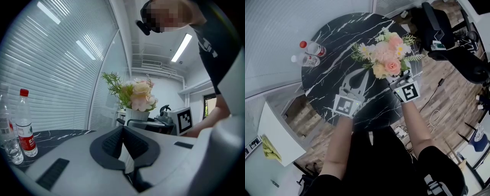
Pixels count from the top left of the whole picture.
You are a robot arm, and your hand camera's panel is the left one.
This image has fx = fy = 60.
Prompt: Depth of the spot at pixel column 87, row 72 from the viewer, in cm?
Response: 47.6 centimeters

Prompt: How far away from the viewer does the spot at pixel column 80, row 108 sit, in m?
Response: 0.469 meters

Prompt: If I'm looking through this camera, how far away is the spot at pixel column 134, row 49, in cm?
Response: 224.7 centimeters

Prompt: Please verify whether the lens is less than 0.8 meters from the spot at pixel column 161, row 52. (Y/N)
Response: N

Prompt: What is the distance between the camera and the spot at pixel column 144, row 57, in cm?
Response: 246.0 centimeters

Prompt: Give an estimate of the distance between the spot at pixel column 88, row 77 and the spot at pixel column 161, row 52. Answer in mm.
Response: 3072 millimeters

